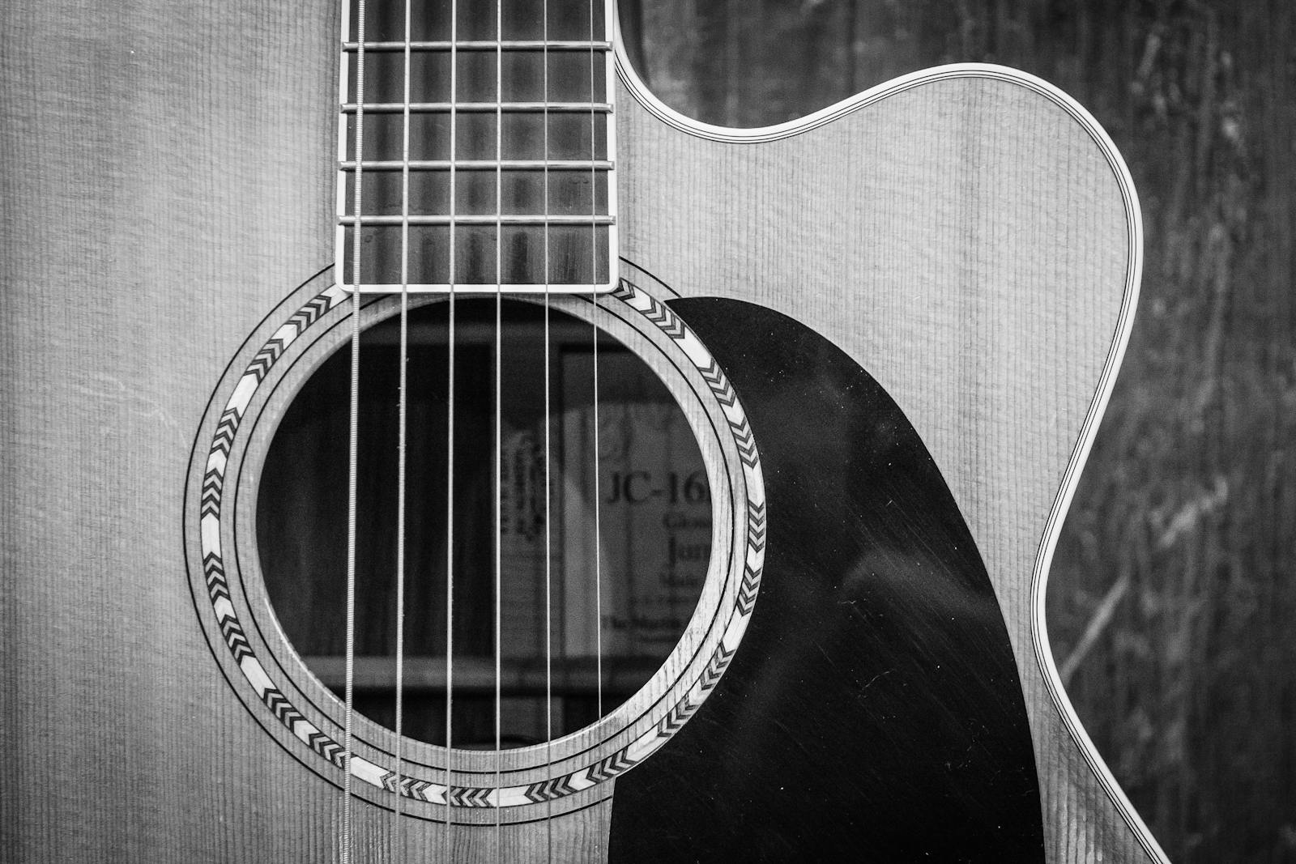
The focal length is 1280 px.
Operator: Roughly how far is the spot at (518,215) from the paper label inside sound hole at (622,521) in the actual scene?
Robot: 7 centimetres
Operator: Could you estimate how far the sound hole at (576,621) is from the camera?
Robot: 28 centimetres
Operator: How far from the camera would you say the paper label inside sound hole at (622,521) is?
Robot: 28 centimetres
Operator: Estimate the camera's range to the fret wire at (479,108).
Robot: 28 centimetres
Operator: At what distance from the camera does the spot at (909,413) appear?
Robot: 28 centimetres
